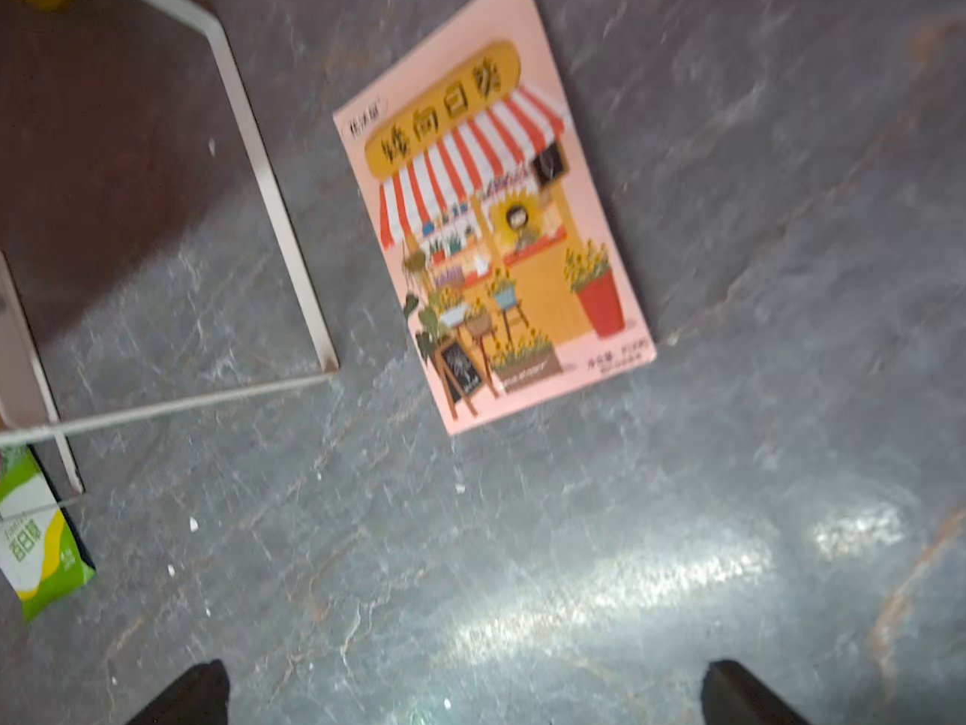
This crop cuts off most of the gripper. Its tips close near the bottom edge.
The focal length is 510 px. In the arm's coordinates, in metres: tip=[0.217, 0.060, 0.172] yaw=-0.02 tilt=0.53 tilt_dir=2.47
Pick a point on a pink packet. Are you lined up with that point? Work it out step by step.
Pink packet: pixel (493, 207)
Going straight down, the gripper lands at: (605, 469)
Offset right in the image ≈ -0.057 m
Offset up in the image ≈ 0.117 m
Image right, in the arm's axes = (cos(yaw), sin(yaw)) = (cos(-0.02), sin(-0.02)) = (1.000, -0.020)
Image up, in the arm's axes = (-sin(yaw), cos(yaw)) = (0.020, 1.000)
Move = offset right × image right + offset up × image up = -0.057 × (1.000, -0.020) + 0.117 × (0.020, 1.000) = (-0.055, 0.118) m
Target = tip + move = (0.217, 0.060) + (-0.055, 0.118) = (0.162, 0.178) m
Distance to move = √((-0.055)² + 0.118²) = 0.130 m
Lined up (within 0.02 m)? 0.130 ≥ 0.02, so no
